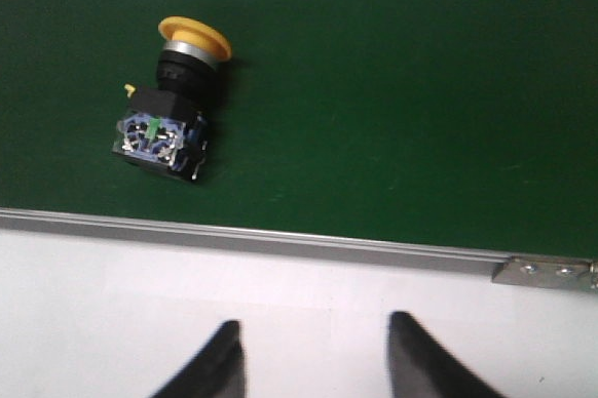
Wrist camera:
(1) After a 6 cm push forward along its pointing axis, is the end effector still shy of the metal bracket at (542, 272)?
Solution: yes
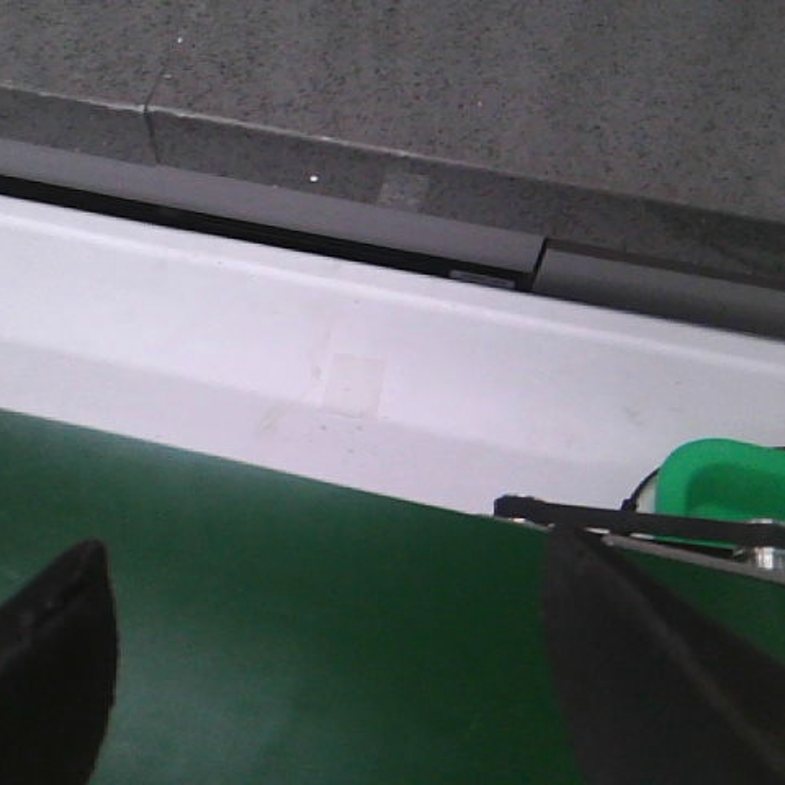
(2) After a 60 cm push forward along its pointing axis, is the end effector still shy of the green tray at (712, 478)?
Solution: no
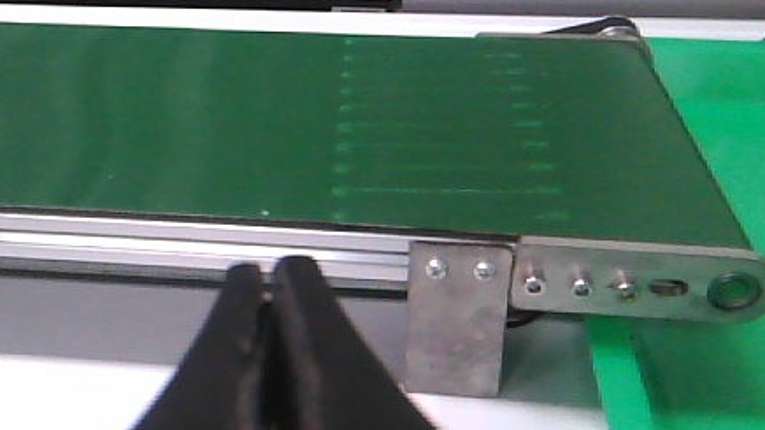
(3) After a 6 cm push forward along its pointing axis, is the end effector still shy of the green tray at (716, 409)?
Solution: yes
